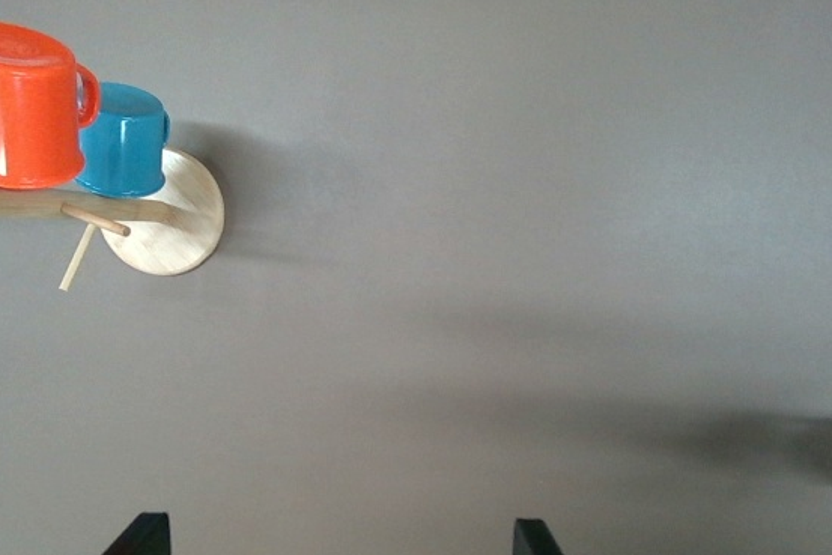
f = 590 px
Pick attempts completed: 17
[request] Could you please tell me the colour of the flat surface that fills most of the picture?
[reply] Grey
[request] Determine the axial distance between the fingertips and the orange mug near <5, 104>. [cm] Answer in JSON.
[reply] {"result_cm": 16.2}
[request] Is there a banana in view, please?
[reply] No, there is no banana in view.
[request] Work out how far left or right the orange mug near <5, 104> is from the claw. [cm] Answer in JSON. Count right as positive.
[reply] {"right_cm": -19.1}
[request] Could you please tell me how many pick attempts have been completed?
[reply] 17 pick attempts
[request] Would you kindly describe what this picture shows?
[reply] An orange mug and a blue mug hang on a wooden stand with a round base at the upper left of a plain grey surface, with two dark gripper tips at the bottom edge.
